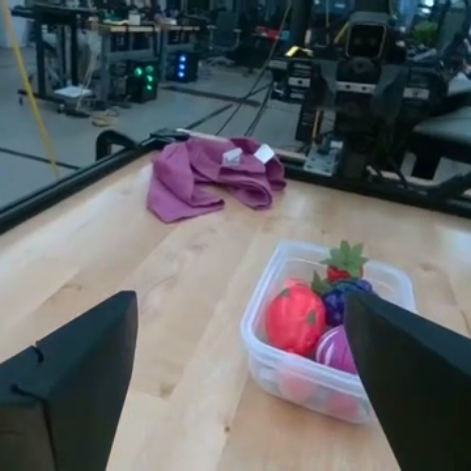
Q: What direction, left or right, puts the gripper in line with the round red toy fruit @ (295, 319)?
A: right
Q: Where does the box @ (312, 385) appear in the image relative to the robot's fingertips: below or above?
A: below
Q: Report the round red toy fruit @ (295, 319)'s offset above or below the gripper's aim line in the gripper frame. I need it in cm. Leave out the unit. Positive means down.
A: 11.4
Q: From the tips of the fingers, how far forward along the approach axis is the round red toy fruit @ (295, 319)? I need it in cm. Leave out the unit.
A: 18.8
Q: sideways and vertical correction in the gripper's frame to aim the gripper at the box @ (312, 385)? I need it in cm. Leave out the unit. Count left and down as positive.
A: (-5.9, 13.0)
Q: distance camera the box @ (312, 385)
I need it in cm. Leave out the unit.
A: 27.8
